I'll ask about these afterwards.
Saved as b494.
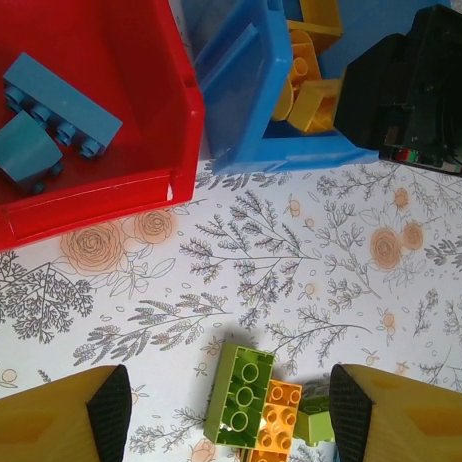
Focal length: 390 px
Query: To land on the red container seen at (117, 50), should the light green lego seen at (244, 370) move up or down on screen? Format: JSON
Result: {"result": "up"}
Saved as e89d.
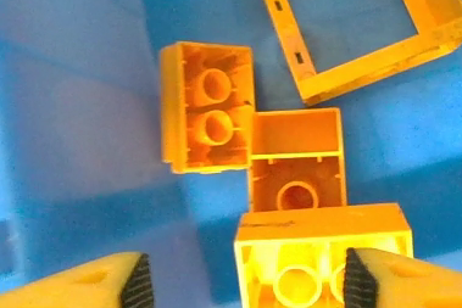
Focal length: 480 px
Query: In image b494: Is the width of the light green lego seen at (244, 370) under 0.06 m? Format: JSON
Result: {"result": true}
